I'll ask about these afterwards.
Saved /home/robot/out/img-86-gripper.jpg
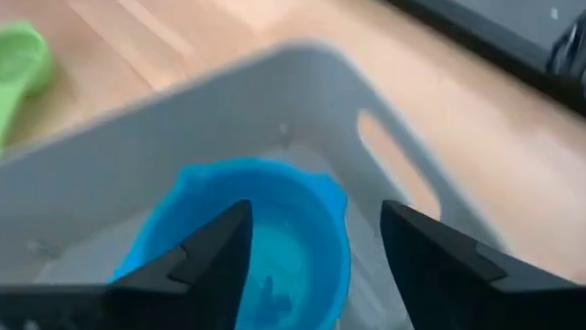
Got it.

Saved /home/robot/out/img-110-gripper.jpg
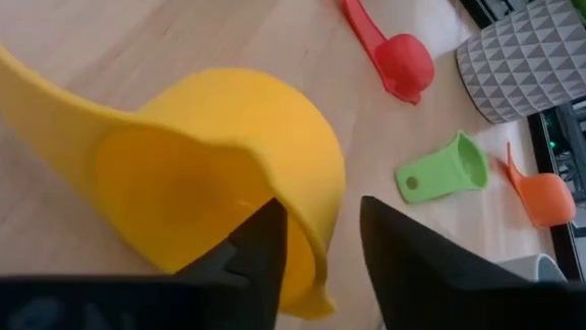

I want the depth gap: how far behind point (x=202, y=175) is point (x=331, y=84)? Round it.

12 cm

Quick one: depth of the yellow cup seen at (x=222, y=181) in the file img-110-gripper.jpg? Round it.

13 cm

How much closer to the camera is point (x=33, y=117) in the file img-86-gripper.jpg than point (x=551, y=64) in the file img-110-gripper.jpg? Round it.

13 cm

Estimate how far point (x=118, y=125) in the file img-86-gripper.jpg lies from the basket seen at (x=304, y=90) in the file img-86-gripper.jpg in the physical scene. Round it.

9 cm

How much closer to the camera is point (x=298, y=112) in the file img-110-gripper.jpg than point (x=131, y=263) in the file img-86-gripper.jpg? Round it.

3 cm

